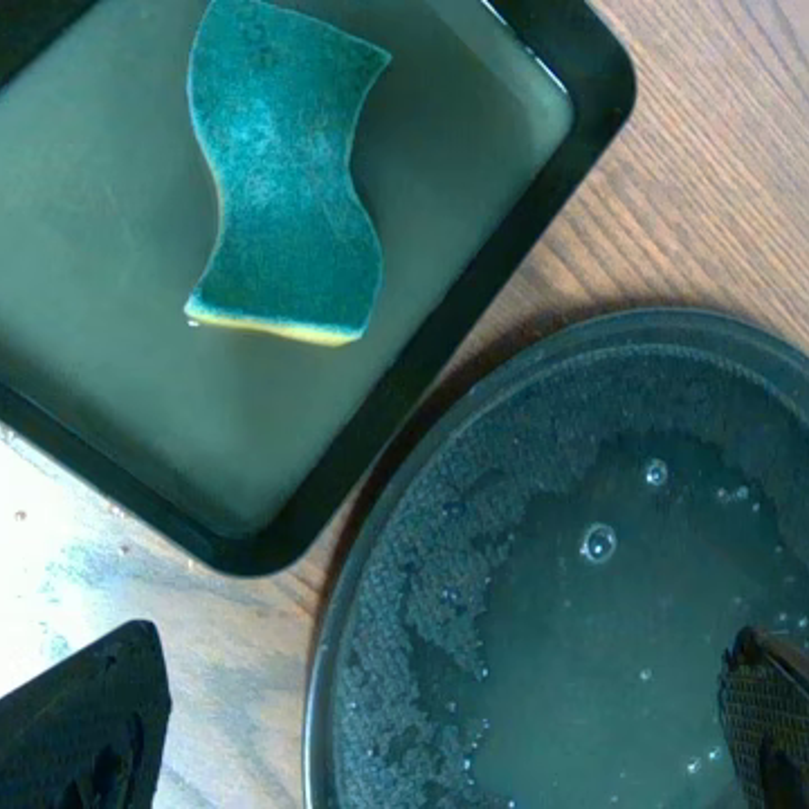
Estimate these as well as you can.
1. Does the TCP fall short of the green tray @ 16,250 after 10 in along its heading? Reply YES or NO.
NO
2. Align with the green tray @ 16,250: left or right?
left
